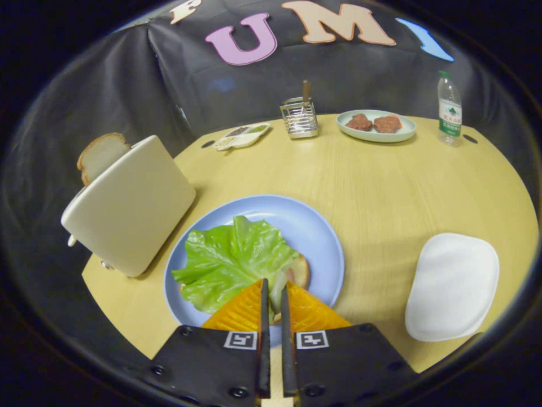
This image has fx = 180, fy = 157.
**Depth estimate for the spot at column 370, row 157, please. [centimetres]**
31.0 centimetres

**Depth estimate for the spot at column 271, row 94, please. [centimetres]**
66.7 centimetres

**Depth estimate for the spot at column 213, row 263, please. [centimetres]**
17.8 centimetres

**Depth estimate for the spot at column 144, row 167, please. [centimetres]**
23.9 centimetres

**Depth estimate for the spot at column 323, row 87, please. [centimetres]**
57.9 centimetres

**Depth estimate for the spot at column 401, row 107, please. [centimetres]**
50.2 centimetres

